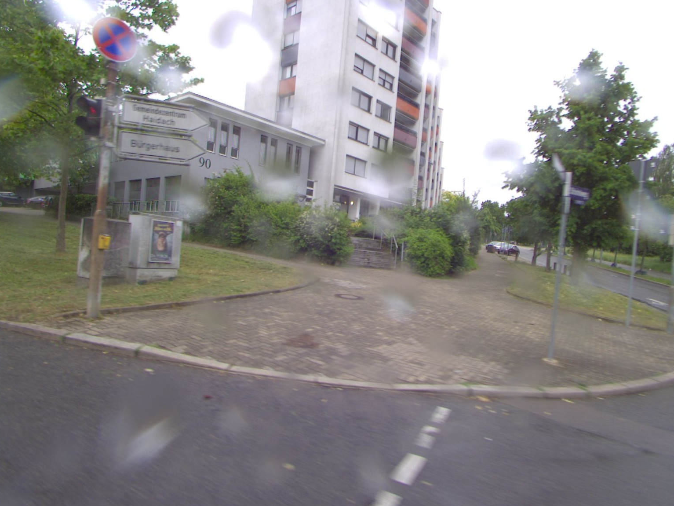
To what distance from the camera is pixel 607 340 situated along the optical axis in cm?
944

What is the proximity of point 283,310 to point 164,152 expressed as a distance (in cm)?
361

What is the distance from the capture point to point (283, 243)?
20341 millimetres

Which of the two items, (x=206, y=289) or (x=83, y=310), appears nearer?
(x=83, y=310)

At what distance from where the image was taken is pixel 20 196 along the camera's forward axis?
5929 centimetres

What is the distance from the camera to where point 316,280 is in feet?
42.5

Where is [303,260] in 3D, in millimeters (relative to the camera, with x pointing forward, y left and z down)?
(19546, 1493, 329)

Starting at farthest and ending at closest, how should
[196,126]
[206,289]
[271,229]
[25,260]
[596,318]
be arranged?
[271,229] → [596,318] → [25,260] → [206,289] → [196,126]

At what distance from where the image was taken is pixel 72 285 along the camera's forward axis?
27.8ft

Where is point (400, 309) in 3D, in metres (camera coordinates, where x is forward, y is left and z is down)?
(10.21, -1.52, 1.29)

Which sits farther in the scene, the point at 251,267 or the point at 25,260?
the point at 251,267

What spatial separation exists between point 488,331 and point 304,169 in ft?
87.5

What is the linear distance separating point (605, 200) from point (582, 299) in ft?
17.4

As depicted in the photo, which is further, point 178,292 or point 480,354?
point 178,292

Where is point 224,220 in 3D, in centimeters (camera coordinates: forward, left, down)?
(2261, 577, -160)

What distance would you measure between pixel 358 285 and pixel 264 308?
5.56 meters

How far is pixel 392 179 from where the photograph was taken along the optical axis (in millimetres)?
42273

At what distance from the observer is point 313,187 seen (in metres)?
34.7

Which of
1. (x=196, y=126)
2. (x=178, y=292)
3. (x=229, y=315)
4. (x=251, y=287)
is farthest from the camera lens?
(x=251, y=287)

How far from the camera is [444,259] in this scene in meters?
19.1

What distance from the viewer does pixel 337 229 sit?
18529mm

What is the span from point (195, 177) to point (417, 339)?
23.2 metres

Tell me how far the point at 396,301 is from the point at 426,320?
6.89 feet
